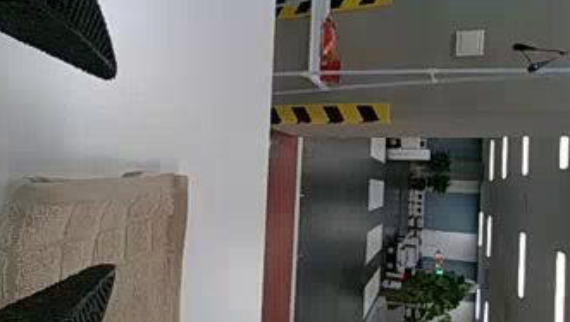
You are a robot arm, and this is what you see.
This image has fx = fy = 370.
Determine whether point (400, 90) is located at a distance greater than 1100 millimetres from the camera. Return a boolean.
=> true
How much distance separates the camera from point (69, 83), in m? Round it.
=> 0.25 metres
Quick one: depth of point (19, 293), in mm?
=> 202 millimetres
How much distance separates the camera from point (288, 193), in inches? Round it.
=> 120 inches
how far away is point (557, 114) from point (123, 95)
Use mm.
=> 2021 millimetres
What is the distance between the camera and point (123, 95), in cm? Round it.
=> 29 centimetres
